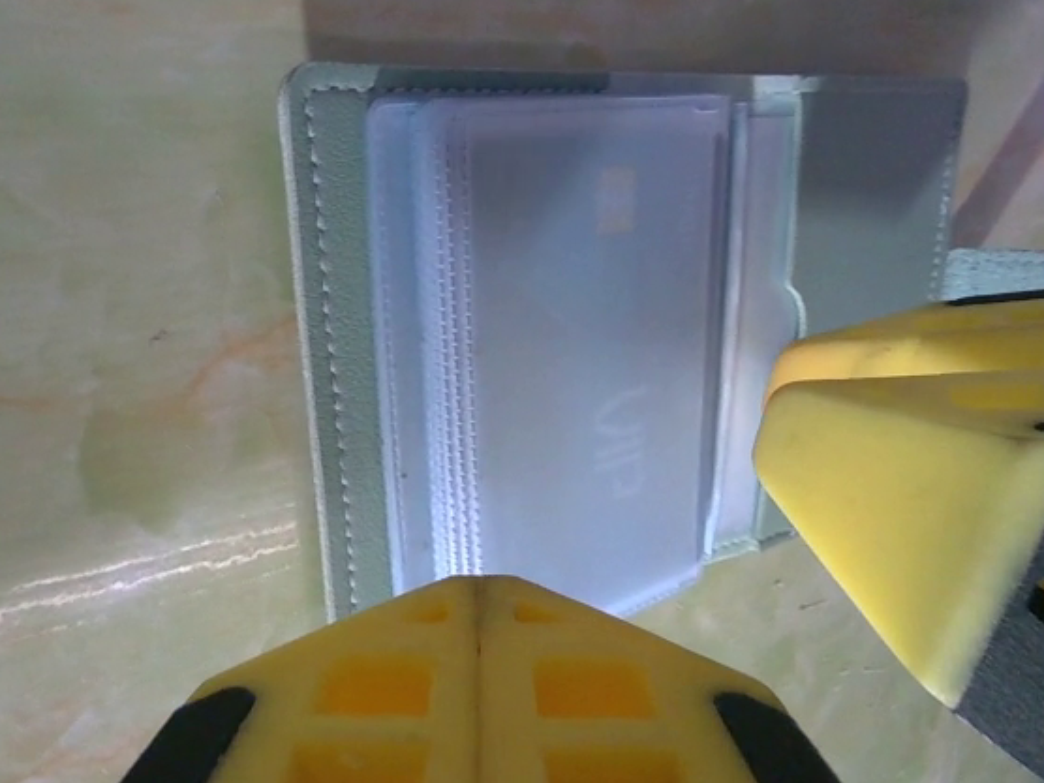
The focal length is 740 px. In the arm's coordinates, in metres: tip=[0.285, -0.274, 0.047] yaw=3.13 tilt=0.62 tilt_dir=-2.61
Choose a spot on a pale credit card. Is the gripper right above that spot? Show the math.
Pale credit card: pixel (594, 342)
Spot straight below the gripper: (406, 506)
Gap right in the picture ≈ 0.035 m
Gap up in the picture ≈ 0.022 m
Picture right, in the arm's axes = (cos(yaw), sin(yaw)) = (cos(3.13), sin(3.13)) = (-1.000, 0.012)
Picture up, in the arm's axes = (-sin(yaw), cos(yaw)) = (-0.012, -1.000)
Move = gap right * picture right + gap up * picture up = 0.035 * (-1.000, 0.012) + 0.022 * (-0.012, -1.000) = (-0.035, -0.022) m
Target = tip + move = (0.285, -0.274) + (-0.035, -0.022) = (0.250, -0.296) m
Length of the move = sqrt((-0.035)^2 + (-0.022)^2) = 0.041 m
Lined up (within 0.02 m)? 0.041 >= 0.02, so no
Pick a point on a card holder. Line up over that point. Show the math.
Card holder: pixel (331, 361)
Spot straight below the gripper: (406, 506)
Gap right in the picture ≈ -0.010 m
Gap up in the picture ≈ 0.024 m
Picture right, in the arm's axes = (cos(yaw), sin(yaw)) = (cos(3.13), sin(3.13)) = (-1.000, 0.012)
Picture up, in the arm's axes = (-sin(yaw), cos(yaw)) = (-0.012, -1.000)
Move = gap right * picture right + gap up * picture up = -0.010 * (-1.000, 0.012) + 0.024 * (-0.012, -1.000) = (0.010, -0.024) m
Target = tip + move = (0.285, -0.274) + (0.010, -0.024) = (0.295, -0.298) m
Length of the move = sqrt(0.010^2 + (-0.024)^2) = 0.026 m
Lined up before moving (within 0.02 m)? 0.026 >= 0.02, so no
